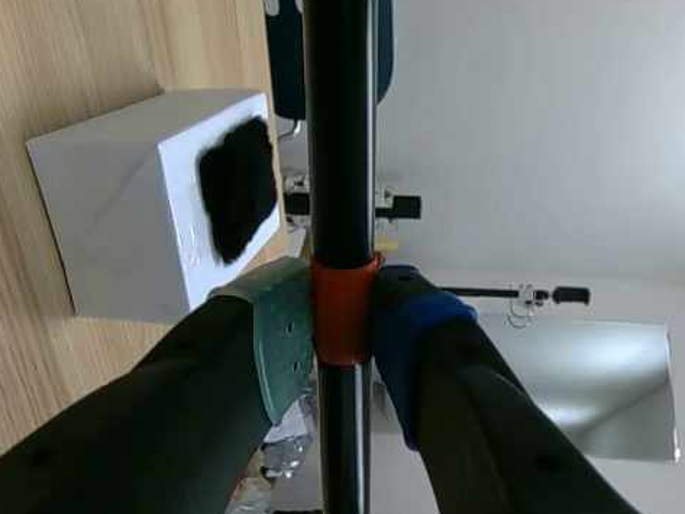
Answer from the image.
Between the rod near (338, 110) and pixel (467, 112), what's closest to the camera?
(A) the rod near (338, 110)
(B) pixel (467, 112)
A
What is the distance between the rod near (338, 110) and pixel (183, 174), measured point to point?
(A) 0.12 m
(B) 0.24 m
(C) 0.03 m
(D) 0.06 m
B
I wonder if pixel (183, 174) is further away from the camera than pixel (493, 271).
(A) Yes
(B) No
B
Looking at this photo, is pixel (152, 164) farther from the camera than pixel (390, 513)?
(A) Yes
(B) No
B
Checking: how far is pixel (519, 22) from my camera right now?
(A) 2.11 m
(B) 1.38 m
B
